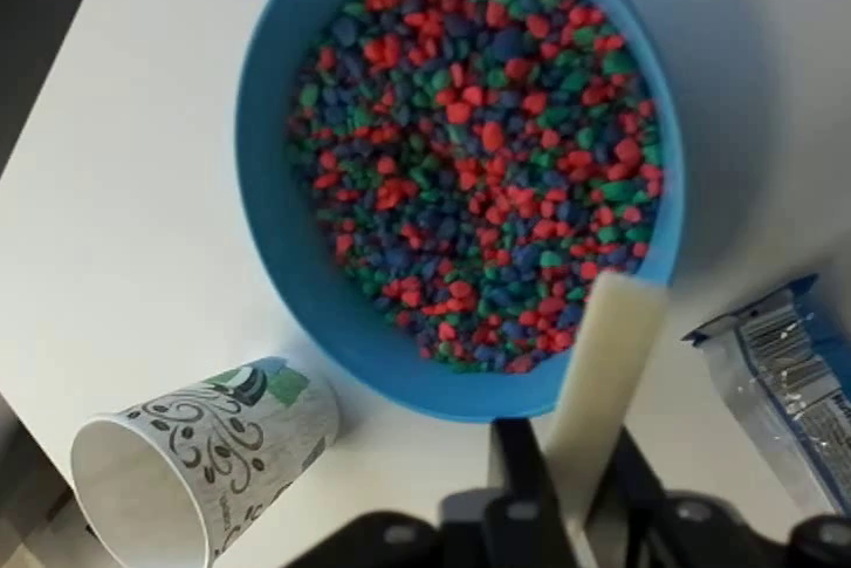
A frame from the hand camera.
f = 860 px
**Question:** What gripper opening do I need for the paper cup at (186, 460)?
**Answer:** 7.2 cm

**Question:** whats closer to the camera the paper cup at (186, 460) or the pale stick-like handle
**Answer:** the pale stick-like handle

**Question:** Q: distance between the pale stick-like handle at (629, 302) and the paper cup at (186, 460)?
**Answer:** 26.4 cm

